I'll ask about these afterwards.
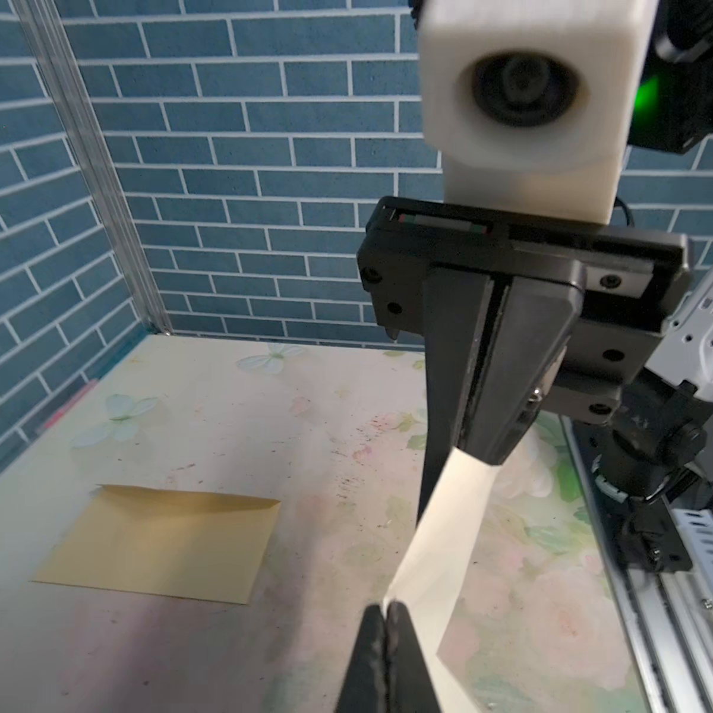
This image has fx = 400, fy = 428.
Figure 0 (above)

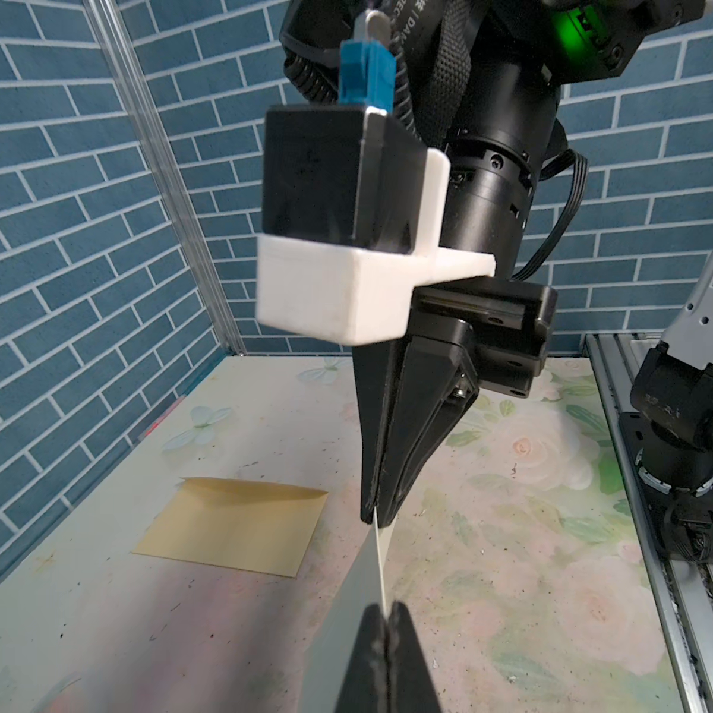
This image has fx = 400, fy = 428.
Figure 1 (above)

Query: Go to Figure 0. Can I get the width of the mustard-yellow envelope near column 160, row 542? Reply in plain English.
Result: I'd put it at 115 millimeters.
